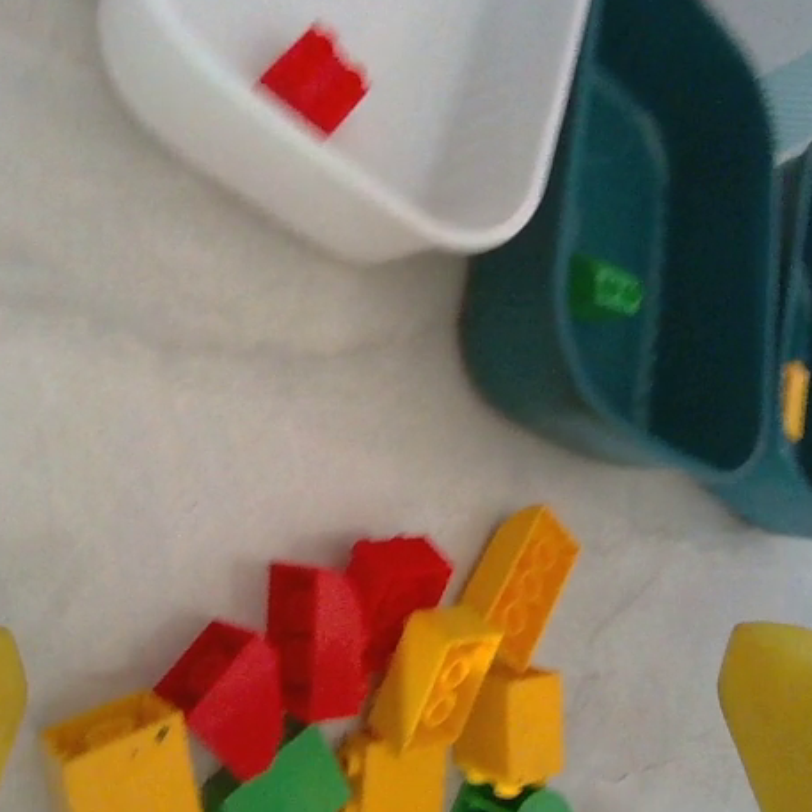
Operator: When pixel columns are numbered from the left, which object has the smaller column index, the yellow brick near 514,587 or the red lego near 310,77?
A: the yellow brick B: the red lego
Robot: B
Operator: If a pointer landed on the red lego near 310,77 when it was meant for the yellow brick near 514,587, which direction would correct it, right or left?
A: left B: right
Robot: B
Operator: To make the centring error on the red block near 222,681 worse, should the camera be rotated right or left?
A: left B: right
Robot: B
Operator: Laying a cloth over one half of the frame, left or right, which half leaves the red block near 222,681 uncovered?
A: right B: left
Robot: A
